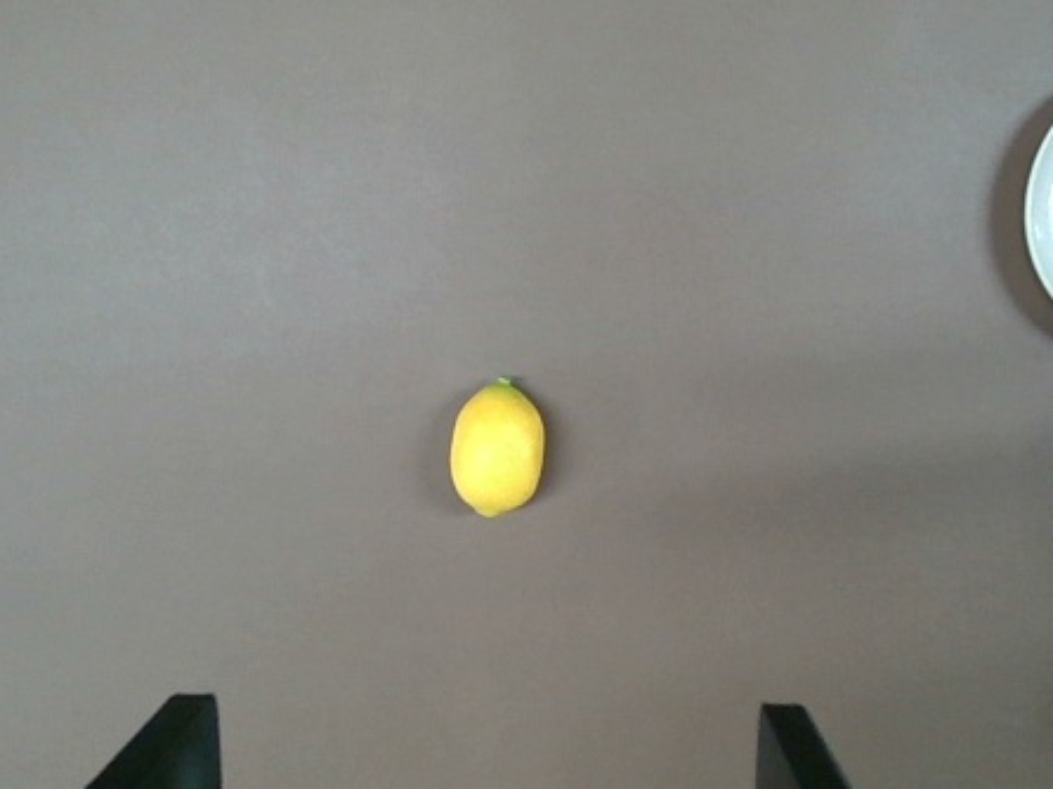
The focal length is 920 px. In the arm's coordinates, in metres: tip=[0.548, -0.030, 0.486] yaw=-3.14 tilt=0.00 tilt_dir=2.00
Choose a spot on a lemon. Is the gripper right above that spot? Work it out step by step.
Lemon: pixel (501, 433)
Spot straight below the gripper: (533, 437)
Offset right in the picture ≈ -0.020 m
Offset up in the picture ≈ 0.004 m
Picture right, in the arm's axes = (cos(yaw), sin(yaw)) = (cos(-3.14), sin(-3.14)) = (-1.000, -0.002)
Picture up, in the arm's axes = (-sin(yaw), cos(yaw)) = (0.002, -1.000)
Move = offset right × picture right + offset up × picture up = -0.020 × (-1.000, -0.002) + 0.004 × (0.002, -1.000) = (0.020, -0.004) m
Goal = tip + move = (0.548, -0.030) + (0.020, -0.004) = (0.568, -0.034) m
Length of the move = √(0.020² + (-0.004)²) = 0.02040 m
Lined up (within 0.02 m)? 0.02040 ≥ 0.02, so no
